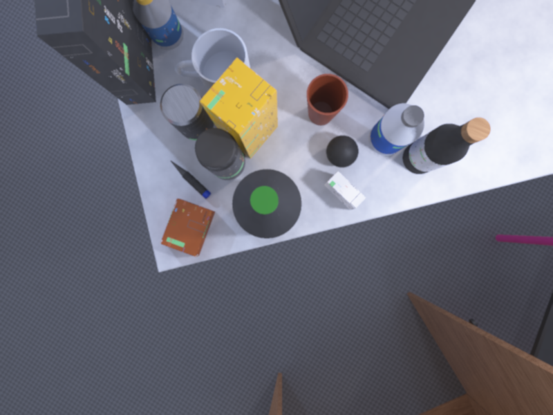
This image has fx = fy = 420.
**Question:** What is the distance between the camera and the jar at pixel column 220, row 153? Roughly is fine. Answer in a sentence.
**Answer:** The image puts the jar at pixel column 220, row 153 at a depth of 24 inches.

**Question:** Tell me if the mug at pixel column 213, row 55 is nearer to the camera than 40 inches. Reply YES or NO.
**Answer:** YES

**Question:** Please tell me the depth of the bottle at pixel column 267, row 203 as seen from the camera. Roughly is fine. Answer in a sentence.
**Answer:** Measured from the camera, the bottle at pixel column 267, row 203 is 18 inches away.

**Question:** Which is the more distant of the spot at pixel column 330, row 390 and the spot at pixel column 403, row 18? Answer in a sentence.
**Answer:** Of the spot at pixel column 330, row 390 and the spot at pixel column 403, row 18, the one with the larger depth is the spot at pixel column 330, row 390.

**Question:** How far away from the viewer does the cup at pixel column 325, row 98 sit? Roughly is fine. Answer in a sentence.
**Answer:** The cup at pixel column 325, row 98 has a depth from the camera of 29 inches.

